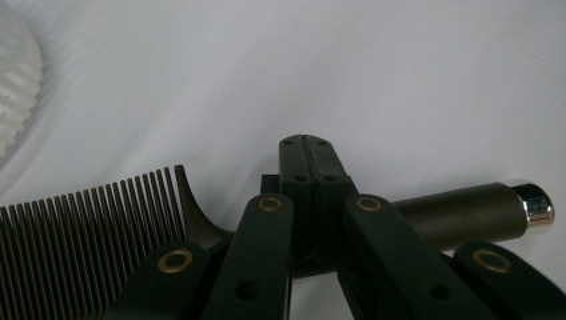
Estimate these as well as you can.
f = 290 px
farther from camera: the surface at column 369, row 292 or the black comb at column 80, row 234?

the black comb at column 80, row 234

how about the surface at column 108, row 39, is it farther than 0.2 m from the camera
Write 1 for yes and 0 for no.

0

